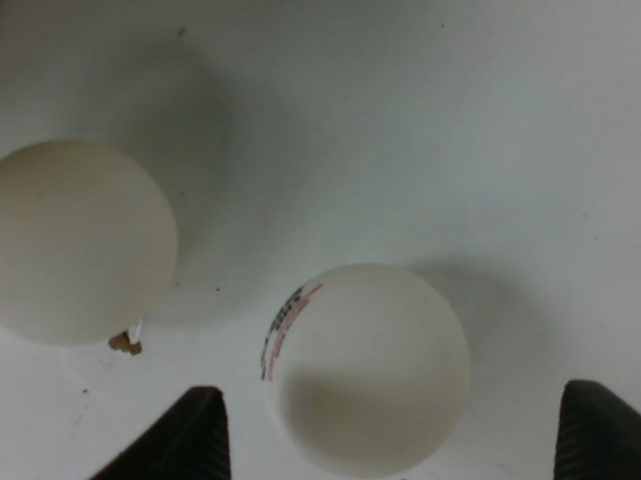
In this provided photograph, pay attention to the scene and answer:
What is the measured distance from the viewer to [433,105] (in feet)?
0.524

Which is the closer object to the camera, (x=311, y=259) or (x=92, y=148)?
(x=92, y=148)

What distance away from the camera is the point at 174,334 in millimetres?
170

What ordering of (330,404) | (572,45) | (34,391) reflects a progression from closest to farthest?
(330,404) < (572,45) < (34,391)

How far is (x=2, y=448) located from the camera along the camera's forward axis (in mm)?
177

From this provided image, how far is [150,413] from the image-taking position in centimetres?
17.1

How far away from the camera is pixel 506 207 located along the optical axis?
158mm

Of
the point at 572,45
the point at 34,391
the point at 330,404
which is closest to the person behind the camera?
the point at 330,404

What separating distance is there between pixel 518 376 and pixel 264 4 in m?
0.097

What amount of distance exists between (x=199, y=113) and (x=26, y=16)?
0.147 feet

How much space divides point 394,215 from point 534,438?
0.056 metres

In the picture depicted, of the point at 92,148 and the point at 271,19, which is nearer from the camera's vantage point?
the point at 92,148

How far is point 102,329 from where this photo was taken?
0.146m

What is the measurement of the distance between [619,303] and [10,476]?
0.141m

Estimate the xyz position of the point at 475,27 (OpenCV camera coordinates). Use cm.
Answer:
(3.3, -4.5, 15.8)

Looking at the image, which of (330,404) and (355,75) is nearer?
(330,404)

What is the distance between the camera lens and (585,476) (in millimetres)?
99

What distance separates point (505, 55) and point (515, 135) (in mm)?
17

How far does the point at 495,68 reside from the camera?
158 millimetres

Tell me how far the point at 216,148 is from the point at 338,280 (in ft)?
0.158

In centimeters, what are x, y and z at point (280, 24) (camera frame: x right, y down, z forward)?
(-0.9, -4.7, 16.4)

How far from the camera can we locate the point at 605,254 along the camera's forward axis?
15.5cm

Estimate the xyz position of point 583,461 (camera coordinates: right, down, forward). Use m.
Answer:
(0.035, 0.030, 0.099)
